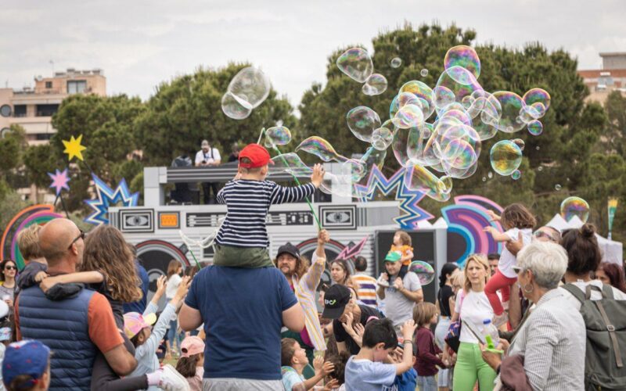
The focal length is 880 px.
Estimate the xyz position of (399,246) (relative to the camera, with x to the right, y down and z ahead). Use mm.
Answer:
(948, 562, 9641)

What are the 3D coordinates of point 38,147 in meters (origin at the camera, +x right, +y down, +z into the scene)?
(-14.33, -2.52, 45.94)

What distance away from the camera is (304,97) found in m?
38.6

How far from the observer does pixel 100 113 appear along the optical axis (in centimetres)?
4644

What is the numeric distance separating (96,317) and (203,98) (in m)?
34.3

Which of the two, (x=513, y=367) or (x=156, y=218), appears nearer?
(x=513, y=367)

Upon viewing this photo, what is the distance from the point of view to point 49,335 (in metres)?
3.99

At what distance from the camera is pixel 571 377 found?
4.11 m

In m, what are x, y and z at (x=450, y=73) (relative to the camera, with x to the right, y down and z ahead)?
(1.58, -1.40, 10.09)

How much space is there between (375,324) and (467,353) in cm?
152

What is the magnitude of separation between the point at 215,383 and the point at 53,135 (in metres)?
44.8

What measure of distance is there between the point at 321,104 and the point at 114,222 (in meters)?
12.8

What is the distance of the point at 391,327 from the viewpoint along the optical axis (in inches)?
227

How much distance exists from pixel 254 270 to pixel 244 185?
18.0 inches

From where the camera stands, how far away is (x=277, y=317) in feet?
15.5

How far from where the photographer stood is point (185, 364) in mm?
6145

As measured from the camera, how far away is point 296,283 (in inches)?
275

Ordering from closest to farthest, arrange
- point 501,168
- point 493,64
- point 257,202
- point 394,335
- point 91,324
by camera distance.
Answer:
point 91,324 → point 257,202 → point 394,335 → point 501,168 → point 493,64

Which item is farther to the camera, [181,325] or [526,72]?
[526,72]

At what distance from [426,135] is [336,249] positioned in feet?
30.0

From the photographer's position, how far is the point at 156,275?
19266 mm

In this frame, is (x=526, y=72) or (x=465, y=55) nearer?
(x=465, y=55)

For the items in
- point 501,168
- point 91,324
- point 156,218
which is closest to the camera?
point 91,324
